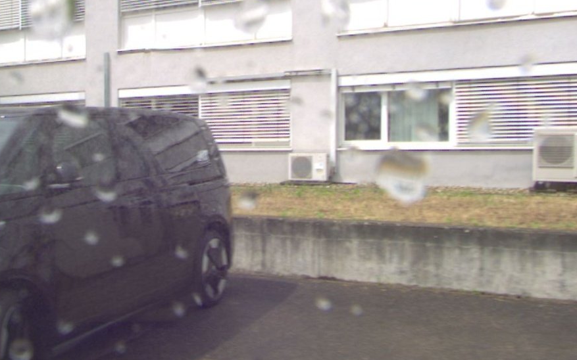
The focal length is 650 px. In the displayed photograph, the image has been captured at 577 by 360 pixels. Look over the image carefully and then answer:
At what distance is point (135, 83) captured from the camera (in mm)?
14742

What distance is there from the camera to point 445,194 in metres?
11.5

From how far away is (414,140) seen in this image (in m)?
13.2

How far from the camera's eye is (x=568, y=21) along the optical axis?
39.4 feet

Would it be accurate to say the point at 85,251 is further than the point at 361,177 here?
No

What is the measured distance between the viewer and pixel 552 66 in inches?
478

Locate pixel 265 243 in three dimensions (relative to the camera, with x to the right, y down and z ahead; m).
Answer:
(-0.31, 0.75, 8.02)

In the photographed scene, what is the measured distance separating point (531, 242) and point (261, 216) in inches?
117

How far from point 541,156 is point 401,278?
5.41m

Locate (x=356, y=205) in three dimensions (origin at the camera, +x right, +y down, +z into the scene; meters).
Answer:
(0.96, 0.35, 9.85)

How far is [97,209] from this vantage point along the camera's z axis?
14.6ft

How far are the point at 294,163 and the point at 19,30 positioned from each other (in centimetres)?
839

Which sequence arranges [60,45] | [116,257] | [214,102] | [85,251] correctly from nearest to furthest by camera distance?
[85,251] → [116,257] → [214,102] → [60,45]

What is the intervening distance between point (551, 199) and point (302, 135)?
15.4ft

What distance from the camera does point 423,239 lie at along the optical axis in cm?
747

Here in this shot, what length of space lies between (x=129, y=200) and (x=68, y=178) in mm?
884

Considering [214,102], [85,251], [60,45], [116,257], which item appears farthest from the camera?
[60,45]

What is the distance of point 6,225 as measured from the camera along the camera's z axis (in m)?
3.68

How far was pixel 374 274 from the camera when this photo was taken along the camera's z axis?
7.63m

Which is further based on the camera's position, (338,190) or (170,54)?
(170,54)

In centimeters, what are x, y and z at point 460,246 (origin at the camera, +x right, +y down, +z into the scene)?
(178, 67, 734)

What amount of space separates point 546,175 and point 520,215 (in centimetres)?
371

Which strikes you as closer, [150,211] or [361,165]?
[150,211]
